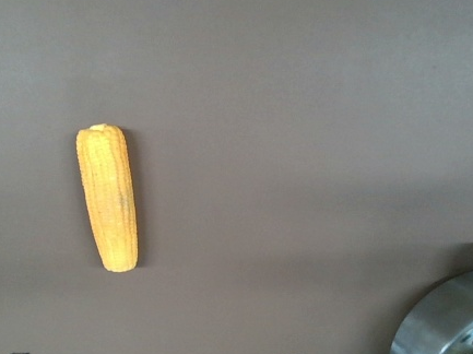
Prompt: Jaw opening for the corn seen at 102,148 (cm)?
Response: 4.6 centimeters.

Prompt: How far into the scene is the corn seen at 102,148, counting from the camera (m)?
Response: 0.411 meters.

